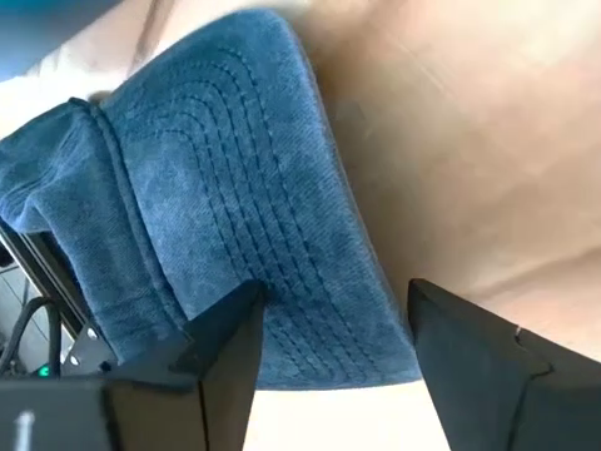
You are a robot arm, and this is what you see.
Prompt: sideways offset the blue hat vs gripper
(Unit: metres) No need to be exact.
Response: Left by 0.04 m

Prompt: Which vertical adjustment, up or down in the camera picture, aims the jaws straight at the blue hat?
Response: Up

